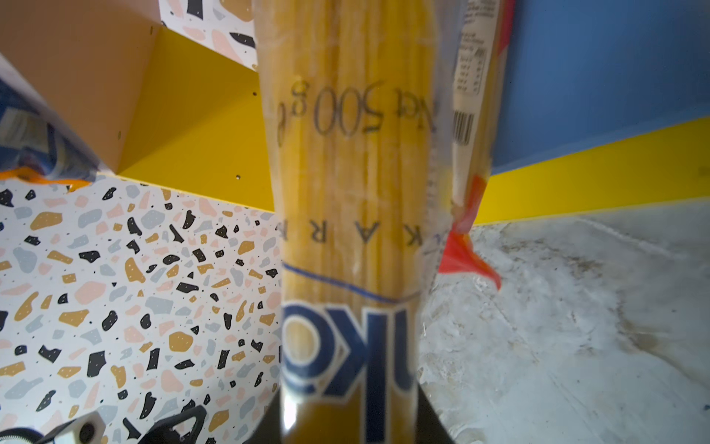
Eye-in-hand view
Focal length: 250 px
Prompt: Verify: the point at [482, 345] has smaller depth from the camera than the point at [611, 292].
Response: nope

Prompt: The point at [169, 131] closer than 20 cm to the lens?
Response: nope

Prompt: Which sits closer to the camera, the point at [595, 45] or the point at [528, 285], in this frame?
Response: the point at [595, 45]

